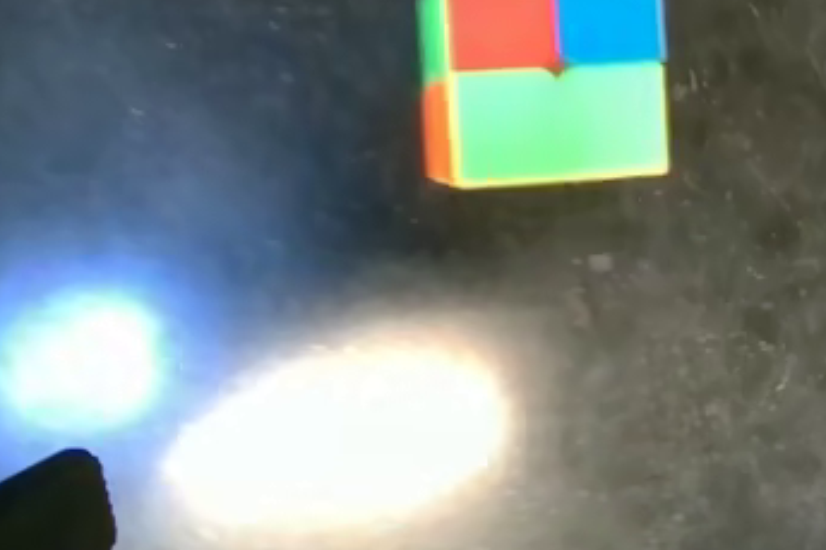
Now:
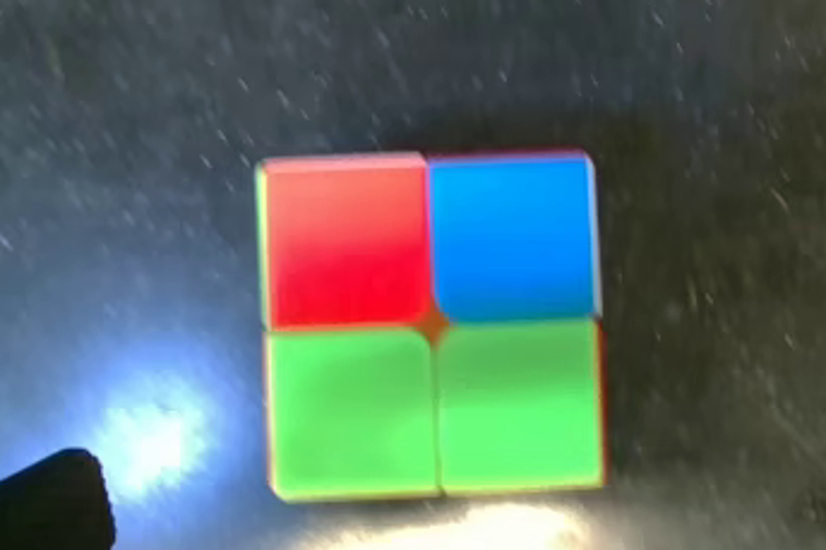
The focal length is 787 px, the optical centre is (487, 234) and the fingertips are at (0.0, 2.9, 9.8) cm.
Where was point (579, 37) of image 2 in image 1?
out of view
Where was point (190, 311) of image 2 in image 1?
[326, 98]
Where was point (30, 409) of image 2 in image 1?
[206, 174]
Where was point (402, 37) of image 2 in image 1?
out of view
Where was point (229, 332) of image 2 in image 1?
[358, 111]
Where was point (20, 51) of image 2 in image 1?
out of view
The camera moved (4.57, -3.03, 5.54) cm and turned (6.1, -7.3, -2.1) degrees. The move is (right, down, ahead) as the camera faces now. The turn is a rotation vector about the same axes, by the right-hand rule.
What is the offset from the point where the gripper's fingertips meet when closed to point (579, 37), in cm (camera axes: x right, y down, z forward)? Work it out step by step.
Same point in image 1: out of view, so can't triangulate
Depth ≈ 16.3 cm
Right of the camera = (x - centre x) × depth / focal length = (579 - 487) × 16.3 / 787 = 1.9 cm
Down from the camera = (y - centre y) × depth / focal length = (37 - 234) × 16.3 / 787 = -4.1 cm
From the fingertips = (right, down, depth) - fingertips = (1.9, -4.1, 16.3) - (0.0, 2.9, 9.8) = (1.9, -7.0, 6.5) cm
Between the fingers? no
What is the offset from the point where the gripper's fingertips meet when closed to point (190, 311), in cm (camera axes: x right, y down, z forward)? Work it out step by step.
Same point in image 1: (326, 98)
Lens distortion: small
With the camera's turn undone = (326, 98) rotated by (-6.1, 7.3, 2.1) degrees = (433, 181)
Shift in x = 433 - 190 = 243 px
Pixels from centre = 433 - 487 = -54 px
Depth = (focal length × move right - pixels from centre × move ahead) / shift = (787 × 4.57 - (-54) × 5.54) / 243 = (3596.59 - (-299.16)) / 243 = 3895.75 / 243 = 16.0 cm
Right of the camera = (x - centre x) × depth / focal length = (190 - 487) × 16.0 / 787 = -6.0 cm
Down from the camera = (y - centre y) × depth / focal length = (311 - 234) × 16.0 / 787 = 1.6 cm
From the fingertips = (right, down, depth) - fingertips = (-6.0, 1.6, 16.0) - (0.0, 2.9, 9.8) = (-6.0, -1.3, 6.2) cm
Between the fingers? no
